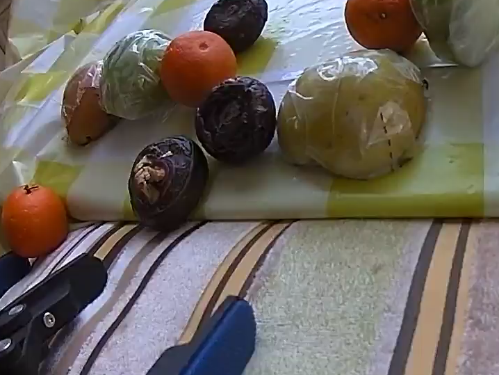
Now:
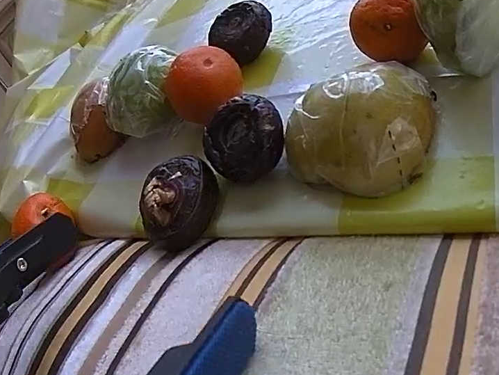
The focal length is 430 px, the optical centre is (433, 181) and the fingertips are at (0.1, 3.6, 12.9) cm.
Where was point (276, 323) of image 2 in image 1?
[266, 309]
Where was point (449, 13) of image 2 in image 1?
[443, 2]
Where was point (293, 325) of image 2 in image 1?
[282, 311]
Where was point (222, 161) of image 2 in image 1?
[213, 141]
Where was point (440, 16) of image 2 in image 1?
[435, 4]
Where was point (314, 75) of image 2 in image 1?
[307, 62]
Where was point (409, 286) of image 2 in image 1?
[398, 269]
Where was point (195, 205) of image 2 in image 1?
[184, 184]
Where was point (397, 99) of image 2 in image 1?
[390, 83]
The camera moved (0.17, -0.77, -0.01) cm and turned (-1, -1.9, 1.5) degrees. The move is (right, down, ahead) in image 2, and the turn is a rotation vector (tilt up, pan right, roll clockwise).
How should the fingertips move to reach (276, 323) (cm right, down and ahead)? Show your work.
In image 1: (266, 309)
Lens distortion: too large to triangulate
Depth by eye ≈ 12.1 cm
Right of the camera ≈ -4.8 cm
Down from the camera ≈ 4.4 cm
Offset = (right, down, depth) - fingertips = (-4.8, 4.4, 12.1) - (0.1, 3.6, 12.9) = (-4.9, 0.8, -0.8) cm
Is that point where the fingertips would close? maybe
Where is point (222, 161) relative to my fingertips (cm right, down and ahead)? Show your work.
In image 1: (213, 141)
Lens distortion: large, but it mostly cancels out here
Without the rotation = (213, 141) rotated by (1, 1.9, -1.5) degrees = (229, 140)
Disparity in y = 140 - 161 = -21 px
Pixels from centre = 140 - 181 = -41 px
Depth = (focal length * move down - pixels from centre * move ahead) / disparity = (430 * (-0.77) - (-41) * (-0.01)) / (-21) = (-331.1 - 0.41) / (-21) = -331.51 / (-21) = 15.8 cm
Right of the camera ≈ -8.5 cm
Down from the camera ≈ -0.8 cm
Offset = (right, down, depth) - fingertips = (-8.5, -0.8, 15.8) - (0.1, 3.6, 12.9) = (-8.6, -4.4, 2.9) cm
Is that point where the fingertips would close? no
